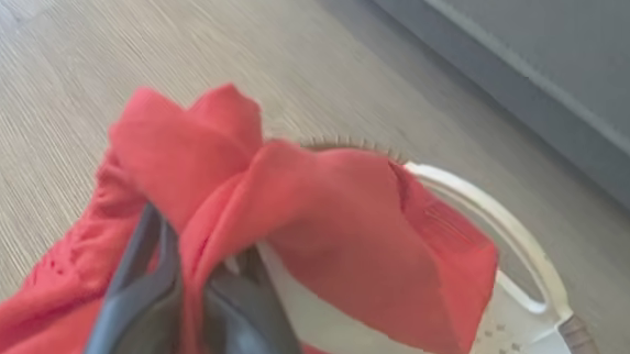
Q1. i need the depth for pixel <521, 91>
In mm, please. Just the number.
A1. 444

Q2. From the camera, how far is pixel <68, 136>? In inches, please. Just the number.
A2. 19.9

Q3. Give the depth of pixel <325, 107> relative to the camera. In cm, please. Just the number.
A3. 54.6

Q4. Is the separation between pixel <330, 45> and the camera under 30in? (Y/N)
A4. Y

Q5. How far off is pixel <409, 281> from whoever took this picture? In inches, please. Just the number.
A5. 5.0

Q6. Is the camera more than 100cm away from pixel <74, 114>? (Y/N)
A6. N

